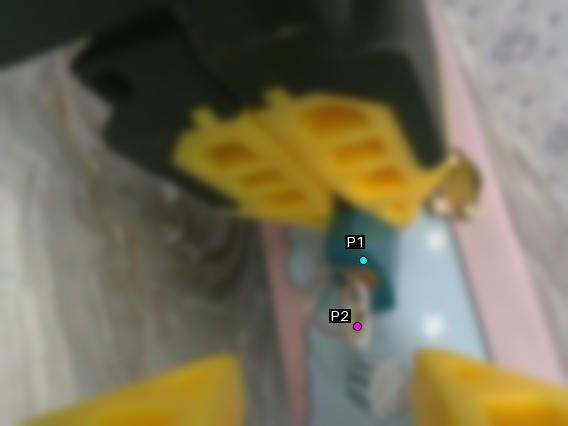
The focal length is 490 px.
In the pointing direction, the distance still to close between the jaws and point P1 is 0.022 m.
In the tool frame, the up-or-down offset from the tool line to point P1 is 0.012 m up.
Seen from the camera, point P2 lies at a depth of 0.109 m.
